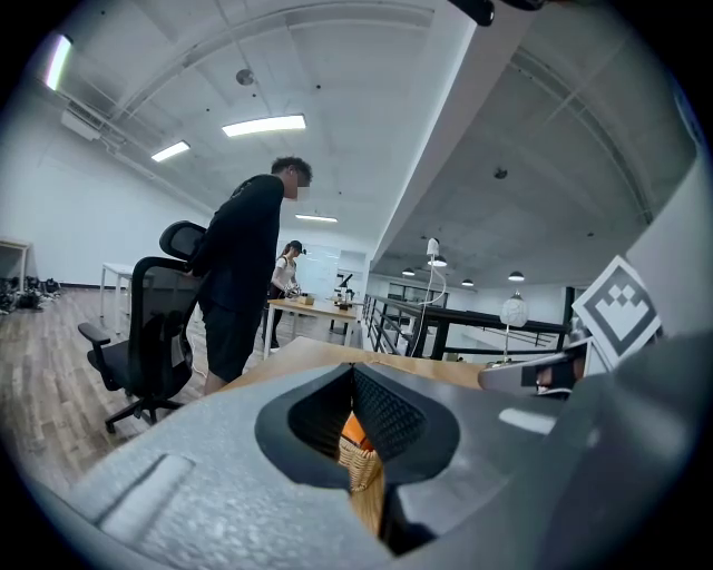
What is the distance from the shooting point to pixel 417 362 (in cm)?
71.1

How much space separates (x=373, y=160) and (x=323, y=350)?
3672mm

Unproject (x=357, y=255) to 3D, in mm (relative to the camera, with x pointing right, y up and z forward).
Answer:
(165, 892, 5674)

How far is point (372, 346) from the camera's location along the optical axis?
8.802ft

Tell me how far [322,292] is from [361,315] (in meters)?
1.517

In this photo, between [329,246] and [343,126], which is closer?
[343,126]

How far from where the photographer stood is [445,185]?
295.2 cm

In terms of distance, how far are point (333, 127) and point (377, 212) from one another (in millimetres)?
2986

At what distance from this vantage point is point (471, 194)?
295.9 centimetres

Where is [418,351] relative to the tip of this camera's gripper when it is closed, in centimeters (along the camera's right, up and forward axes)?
(37.5, -35.2, 78.7)

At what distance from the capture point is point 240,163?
319.0 cm

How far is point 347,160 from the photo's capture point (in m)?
3.118

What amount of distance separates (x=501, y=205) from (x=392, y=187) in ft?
8.720

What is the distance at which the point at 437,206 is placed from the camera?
3691 millimetres

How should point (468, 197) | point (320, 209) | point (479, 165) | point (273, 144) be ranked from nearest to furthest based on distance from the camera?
point (479, 165)
point (273, 144)
point (468, 197)
point (320, 209)

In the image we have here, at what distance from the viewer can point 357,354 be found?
71.4 centimetres

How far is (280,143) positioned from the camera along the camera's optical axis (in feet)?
8.748

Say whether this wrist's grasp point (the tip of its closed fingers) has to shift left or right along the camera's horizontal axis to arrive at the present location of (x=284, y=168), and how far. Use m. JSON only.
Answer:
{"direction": "left", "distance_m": 0.405}

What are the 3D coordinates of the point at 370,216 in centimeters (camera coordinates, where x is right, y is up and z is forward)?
(60.4, 216.2, 534.7)

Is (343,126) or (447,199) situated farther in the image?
(447,199)

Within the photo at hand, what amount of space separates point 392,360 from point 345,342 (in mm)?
1111

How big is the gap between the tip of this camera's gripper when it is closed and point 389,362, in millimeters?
652

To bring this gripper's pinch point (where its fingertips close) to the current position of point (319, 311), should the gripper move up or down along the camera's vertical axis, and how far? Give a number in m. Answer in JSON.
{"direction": "down", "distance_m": 0.270}

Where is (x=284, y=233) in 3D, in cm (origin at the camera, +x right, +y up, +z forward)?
(-233.3, 167.7, 547.5)

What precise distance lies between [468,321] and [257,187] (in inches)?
51.12

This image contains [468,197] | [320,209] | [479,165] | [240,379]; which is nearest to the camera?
[240,379]
